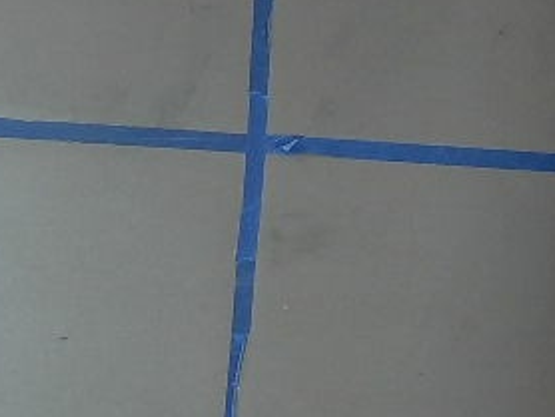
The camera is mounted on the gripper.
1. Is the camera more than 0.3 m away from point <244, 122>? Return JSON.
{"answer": true}
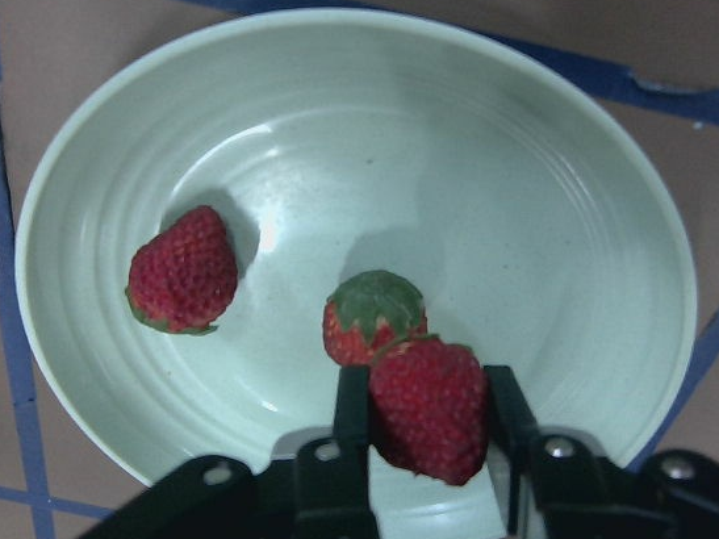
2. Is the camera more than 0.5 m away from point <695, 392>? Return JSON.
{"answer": false}
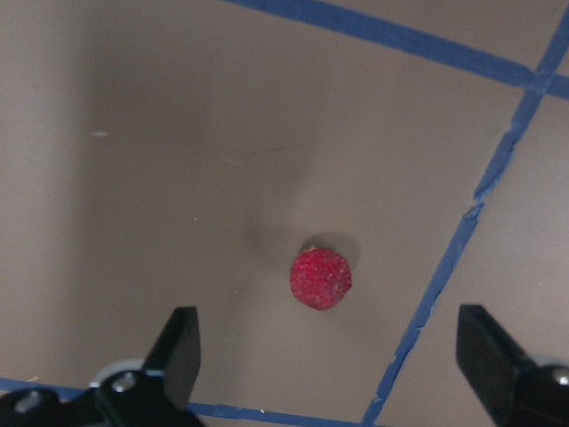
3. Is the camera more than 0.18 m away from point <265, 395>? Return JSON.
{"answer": true}
